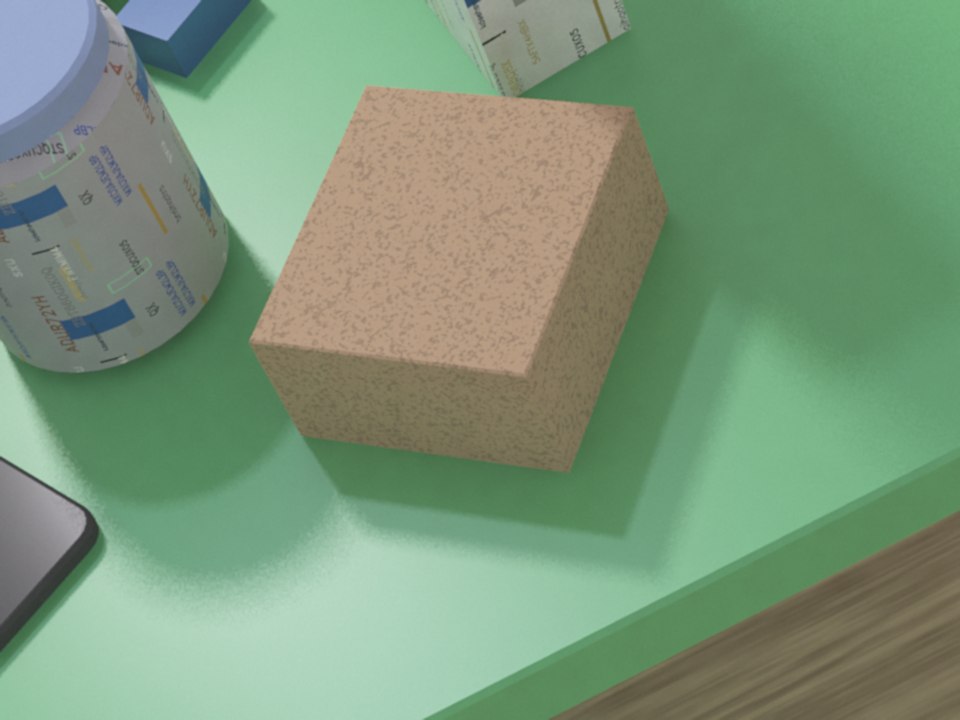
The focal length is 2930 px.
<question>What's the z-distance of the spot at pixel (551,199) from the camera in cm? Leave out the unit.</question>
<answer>92.4</answer>
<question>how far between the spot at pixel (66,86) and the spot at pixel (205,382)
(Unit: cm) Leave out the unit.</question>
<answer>12.4</answer>
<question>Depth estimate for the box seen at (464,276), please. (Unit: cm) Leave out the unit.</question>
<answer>91.5</answer>
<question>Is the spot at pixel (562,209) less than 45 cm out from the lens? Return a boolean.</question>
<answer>False</answer>
